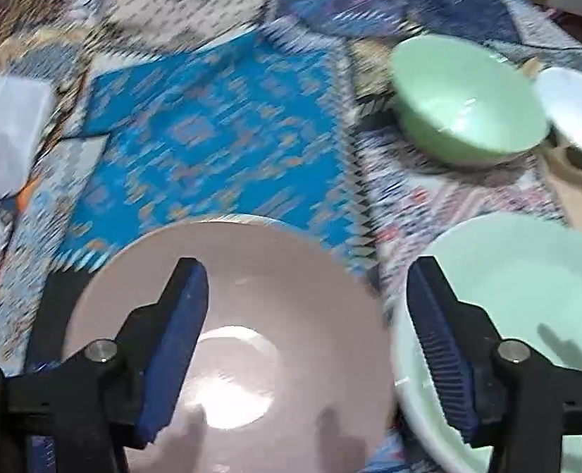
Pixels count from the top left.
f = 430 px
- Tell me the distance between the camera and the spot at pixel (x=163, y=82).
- 34.8 cm
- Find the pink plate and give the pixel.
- (x=232, y=378)
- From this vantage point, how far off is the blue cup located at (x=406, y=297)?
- I can't spot any blue cup.
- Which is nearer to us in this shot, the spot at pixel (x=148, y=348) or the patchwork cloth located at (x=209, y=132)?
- the spot at pixel (x=148, y=348)
